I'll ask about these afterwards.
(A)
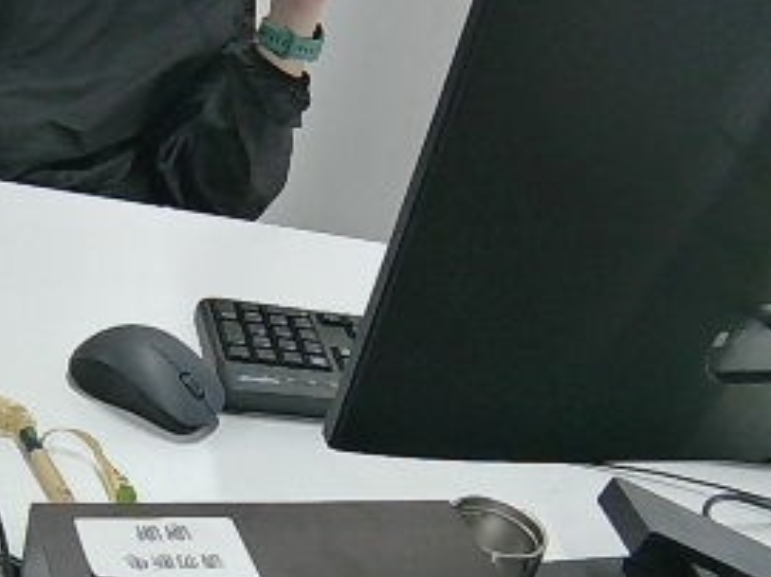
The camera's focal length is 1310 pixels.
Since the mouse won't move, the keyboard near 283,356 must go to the left in the image to meet it.
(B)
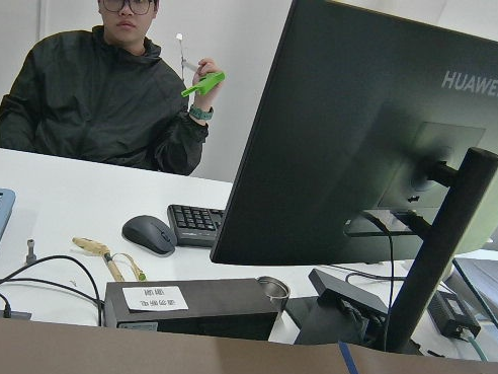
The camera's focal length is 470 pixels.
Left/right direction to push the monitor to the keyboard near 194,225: left.
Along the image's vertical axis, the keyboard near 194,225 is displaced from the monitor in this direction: down.
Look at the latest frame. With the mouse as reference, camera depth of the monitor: closer.
